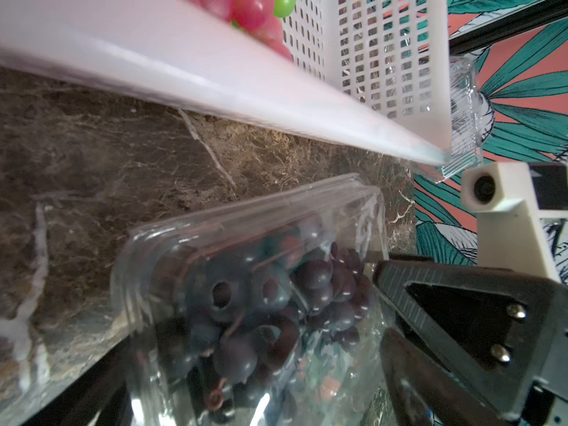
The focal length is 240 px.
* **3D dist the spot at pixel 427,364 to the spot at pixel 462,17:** 0.663 m
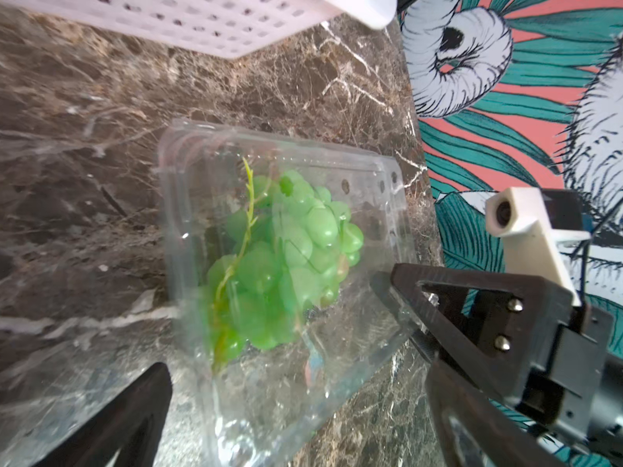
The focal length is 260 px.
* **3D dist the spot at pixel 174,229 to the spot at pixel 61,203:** 0.049 m
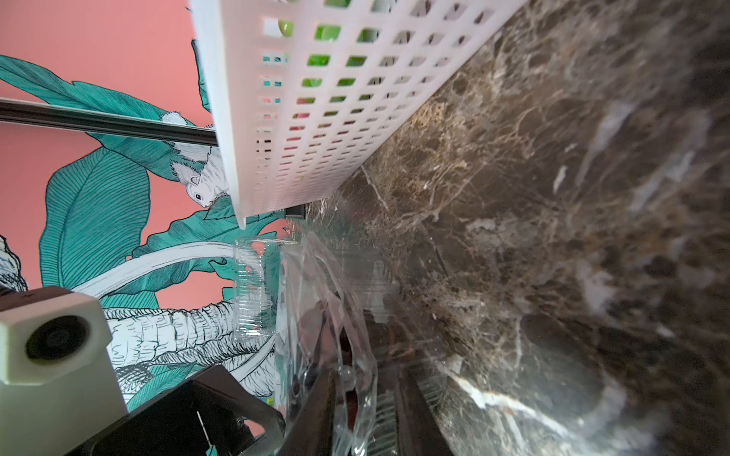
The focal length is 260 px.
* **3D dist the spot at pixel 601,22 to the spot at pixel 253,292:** 0.766 m
